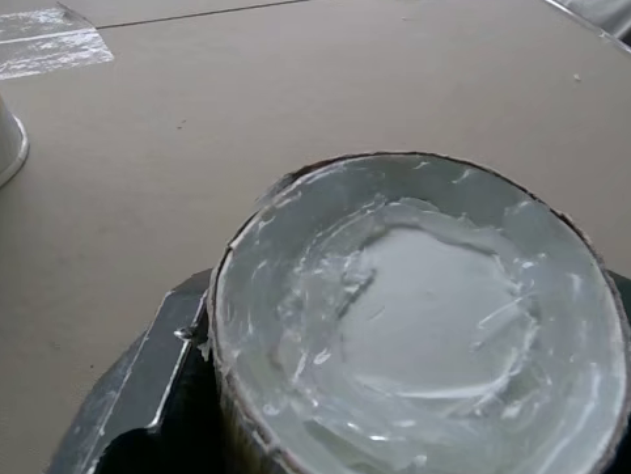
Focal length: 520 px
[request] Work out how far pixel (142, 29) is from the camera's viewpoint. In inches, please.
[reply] Somewhere near 9.8 inches.
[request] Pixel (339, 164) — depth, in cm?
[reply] Depth: 7.5 centimetres.
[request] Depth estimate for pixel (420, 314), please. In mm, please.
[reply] About 68 millimetres.
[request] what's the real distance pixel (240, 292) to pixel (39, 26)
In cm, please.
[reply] Roughly 24.2 centimetres.
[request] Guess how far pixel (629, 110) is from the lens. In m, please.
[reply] Roughly 0.234 metres from the viewpoint.
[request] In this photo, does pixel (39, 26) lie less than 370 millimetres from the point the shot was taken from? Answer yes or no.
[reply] yes
